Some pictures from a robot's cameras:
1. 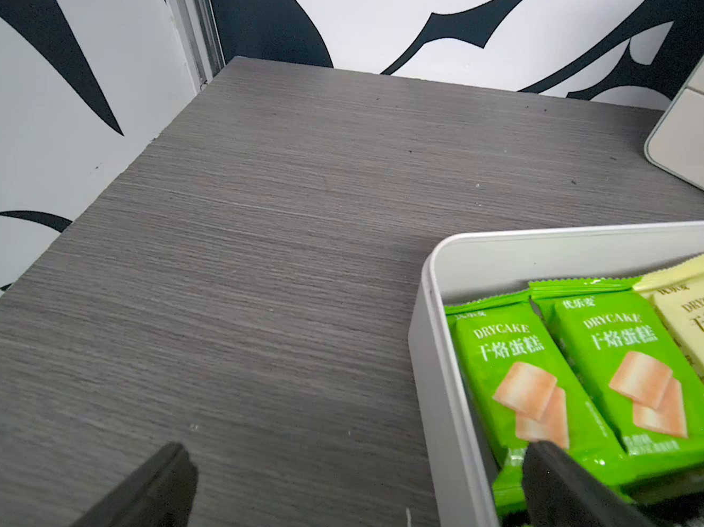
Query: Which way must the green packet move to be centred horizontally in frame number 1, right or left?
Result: left
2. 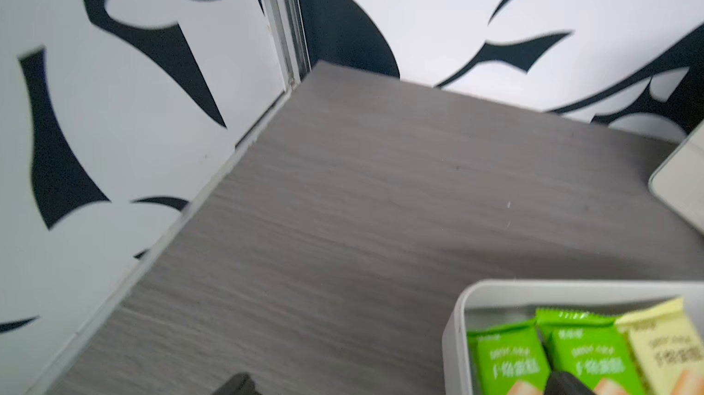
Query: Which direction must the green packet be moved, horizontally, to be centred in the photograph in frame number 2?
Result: left
